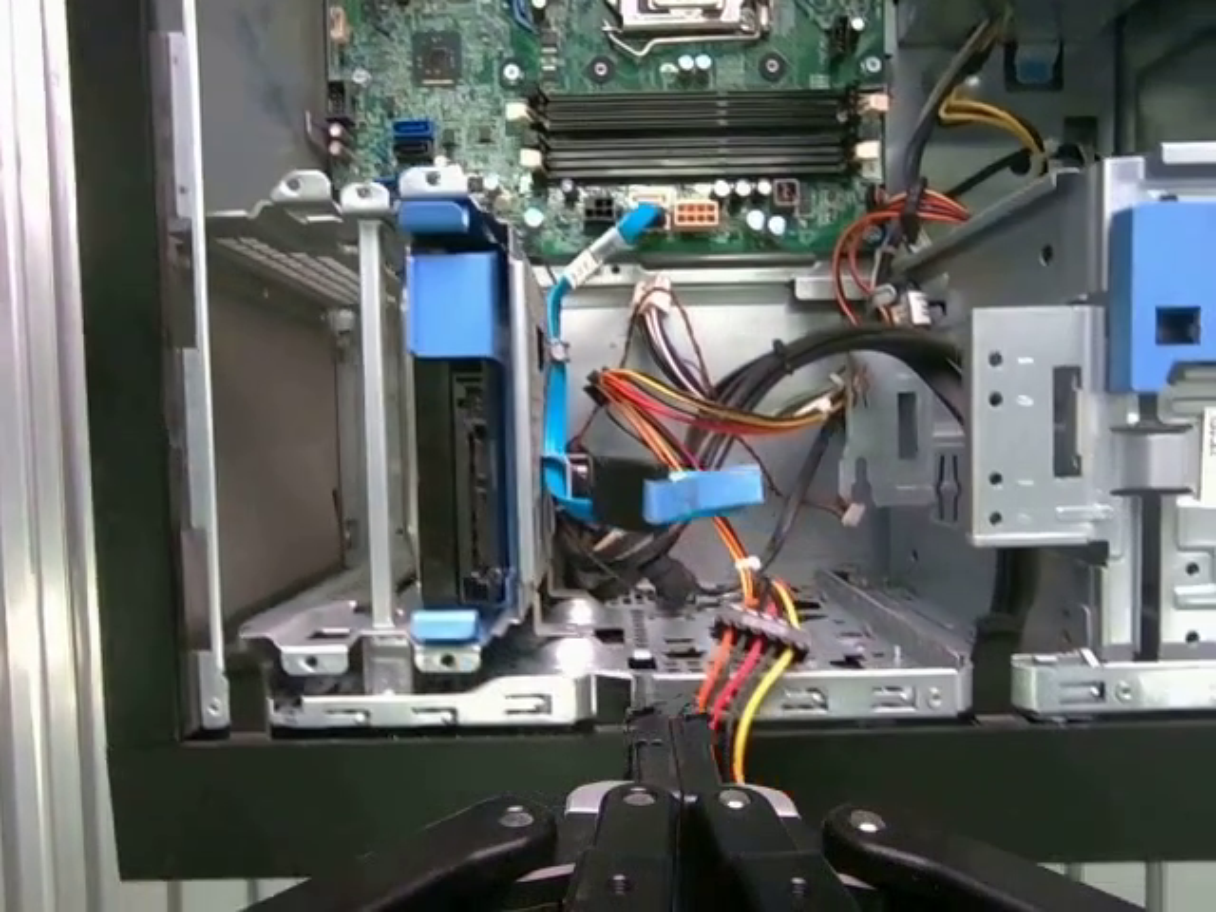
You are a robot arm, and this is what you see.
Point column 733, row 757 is 1.6 centimeters above the tabletop.
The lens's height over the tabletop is 18.3 centimeters.
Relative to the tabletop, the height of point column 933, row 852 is 8.8 centimeters.
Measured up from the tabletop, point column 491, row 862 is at 8.6 centimeters.
